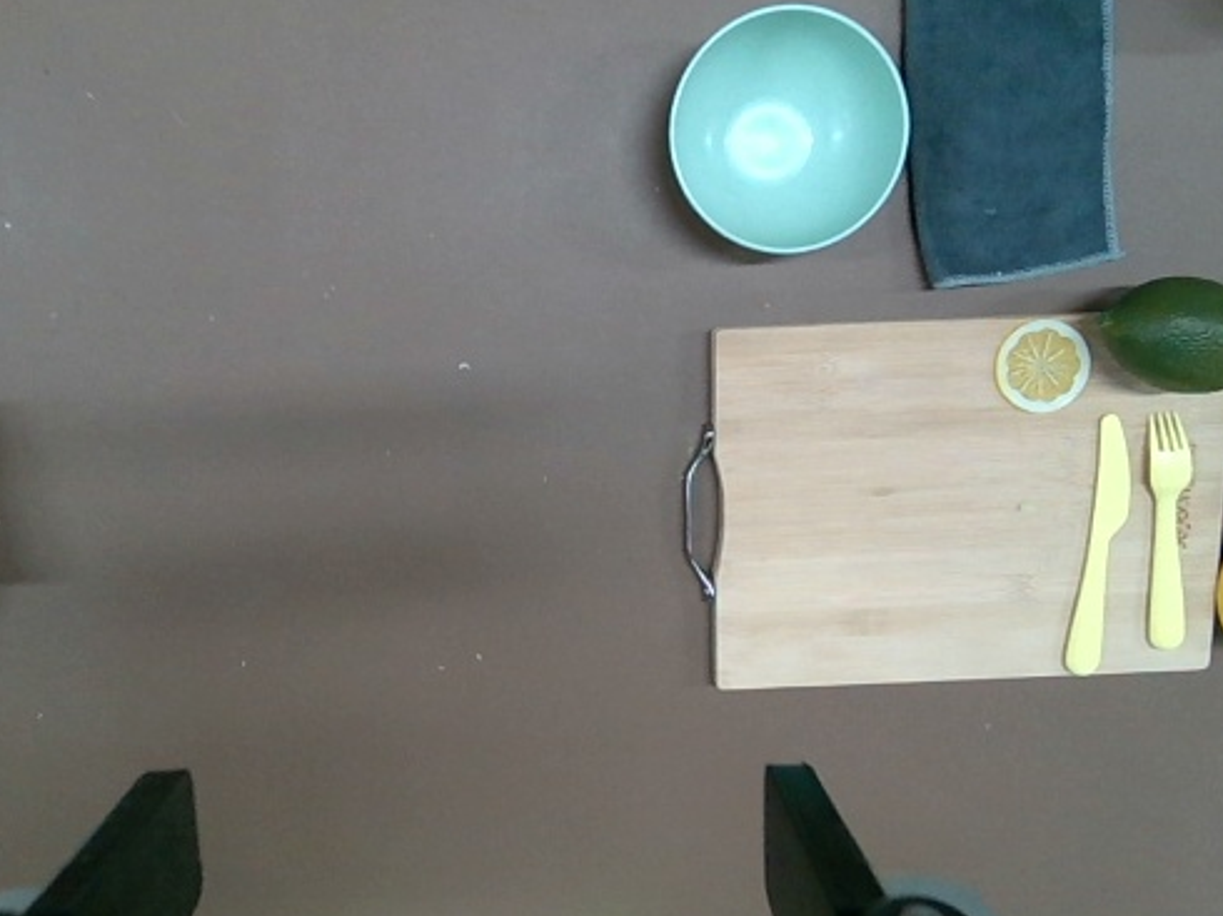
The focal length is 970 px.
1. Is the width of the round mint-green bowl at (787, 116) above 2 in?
yes
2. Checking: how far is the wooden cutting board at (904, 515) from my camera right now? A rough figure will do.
61 cm from the camera.
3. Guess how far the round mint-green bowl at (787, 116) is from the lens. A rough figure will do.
Its depth is about 57 cm.
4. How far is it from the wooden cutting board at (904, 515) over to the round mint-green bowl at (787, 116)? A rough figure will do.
Around 26 cm.
